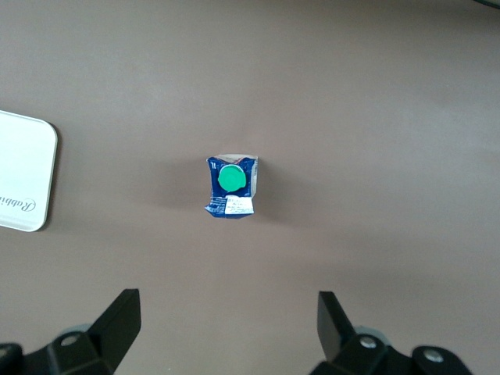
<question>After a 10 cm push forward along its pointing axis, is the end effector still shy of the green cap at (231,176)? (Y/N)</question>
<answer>Y</answer>
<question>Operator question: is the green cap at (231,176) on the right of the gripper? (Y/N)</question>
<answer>N</answer>
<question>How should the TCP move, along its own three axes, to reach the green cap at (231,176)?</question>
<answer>1.2 cm to the left, 5.0 cm up, 22.0 cm forward</answer>
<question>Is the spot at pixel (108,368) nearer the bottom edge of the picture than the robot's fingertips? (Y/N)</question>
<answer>Y</answer>
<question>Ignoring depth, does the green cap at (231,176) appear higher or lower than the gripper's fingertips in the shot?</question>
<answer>higher</answer>
